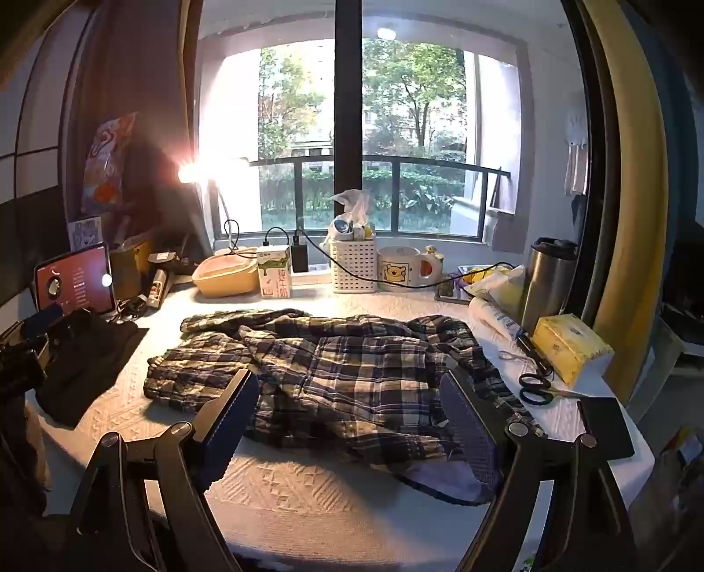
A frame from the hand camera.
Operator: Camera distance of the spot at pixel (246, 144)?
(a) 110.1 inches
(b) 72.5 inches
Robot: (b)
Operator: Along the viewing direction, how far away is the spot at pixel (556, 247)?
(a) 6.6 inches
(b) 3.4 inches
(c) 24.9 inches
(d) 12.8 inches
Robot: (d)
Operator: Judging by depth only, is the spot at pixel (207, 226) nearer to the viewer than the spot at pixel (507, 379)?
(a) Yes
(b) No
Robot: (b)
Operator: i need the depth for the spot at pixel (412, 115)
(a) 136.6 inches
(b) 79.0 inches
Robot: (b)
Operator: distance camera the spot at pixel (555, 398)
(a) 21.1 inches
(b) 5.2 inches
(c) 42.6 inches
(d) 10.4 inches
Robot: (d)
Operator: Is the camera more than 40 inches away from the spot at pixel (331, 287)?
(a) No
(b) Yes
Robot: (a)
